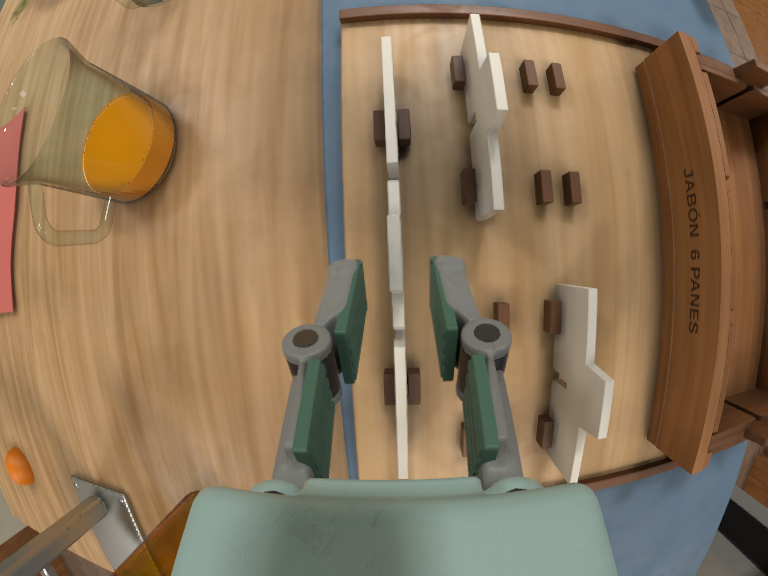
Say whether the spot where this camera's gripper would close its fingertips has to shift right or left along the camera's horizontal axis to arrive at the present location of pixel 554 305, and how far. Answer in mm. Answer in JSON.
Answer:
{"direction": "right", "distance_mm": 105}

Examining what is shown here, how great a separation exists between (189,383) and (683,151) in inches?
17.87

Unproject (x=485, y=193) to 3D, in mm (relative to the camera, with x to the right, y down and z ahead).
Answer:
(58, -54, 196)

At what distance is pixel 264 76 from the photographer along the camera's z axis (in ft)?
0.927

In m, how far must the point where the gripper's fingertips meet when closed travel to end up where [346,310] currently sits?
0.027

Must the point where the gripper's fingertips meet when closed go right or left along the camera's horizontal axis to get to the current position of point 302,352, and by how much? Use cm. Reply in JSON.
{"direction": "left", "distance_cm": 2.8}

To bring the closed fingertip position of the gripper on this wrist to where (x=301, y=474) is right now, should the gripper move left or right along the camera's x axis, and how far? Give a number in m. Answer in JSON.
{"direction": "left", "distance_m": 0.024}

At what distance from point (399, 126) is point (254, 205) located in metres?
0.146

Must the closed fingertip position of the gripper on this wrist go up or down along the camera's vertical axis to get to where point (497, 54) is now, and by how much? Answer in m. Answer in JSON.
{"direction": "up", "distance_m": 0.124}

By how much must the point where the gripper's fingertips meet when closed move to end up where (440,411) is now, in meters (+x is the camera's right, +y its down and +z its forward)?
(0.034, 0.079, 0.104)

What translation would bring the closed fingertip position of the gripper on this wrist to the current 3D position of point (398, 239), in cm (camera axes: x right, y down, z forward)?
(0.1, -2.8, 2.4)

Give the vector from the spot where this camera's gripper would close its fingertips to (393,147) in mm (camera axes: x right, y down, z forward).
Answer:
(0, -80, 45)

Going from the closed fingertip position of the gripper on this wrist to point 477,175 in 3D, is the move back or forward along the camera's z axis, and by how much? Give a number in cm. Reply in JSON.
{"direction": "forward", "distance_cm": 7.7}

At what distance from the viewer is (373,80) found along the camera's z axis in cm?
22.7

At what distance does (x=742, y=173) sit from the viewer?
194 millimetres

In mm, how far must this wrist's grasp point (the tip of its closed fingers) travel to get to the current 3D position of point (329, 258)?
125

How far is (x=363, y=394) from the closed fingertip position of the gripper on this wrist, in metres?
0.127

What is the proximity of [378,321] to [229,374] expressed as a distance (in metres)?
0.161

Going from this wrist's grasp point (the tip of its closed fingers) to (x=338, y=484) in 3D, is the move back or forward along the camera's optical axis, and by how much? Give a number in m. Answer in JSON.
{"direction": "back", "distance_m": 0.078}

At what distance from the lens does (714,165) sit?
0.496 ft
